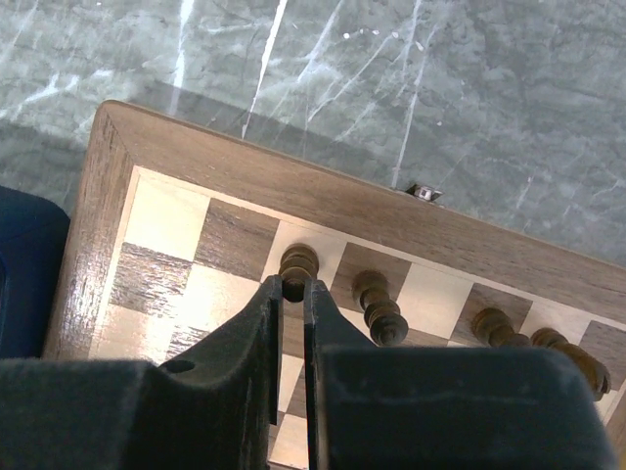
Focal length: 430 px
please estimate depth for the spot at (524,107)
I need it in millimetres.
199mm
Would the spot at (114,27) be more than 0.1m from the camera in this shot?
Yes
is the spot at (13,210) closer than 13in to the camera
Yes
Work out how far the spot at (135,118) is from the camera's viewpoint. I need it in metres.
0.171m
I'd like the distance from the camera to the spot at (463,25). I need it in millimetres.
190mm
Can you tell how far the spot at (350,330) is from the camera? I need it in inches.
3.8in
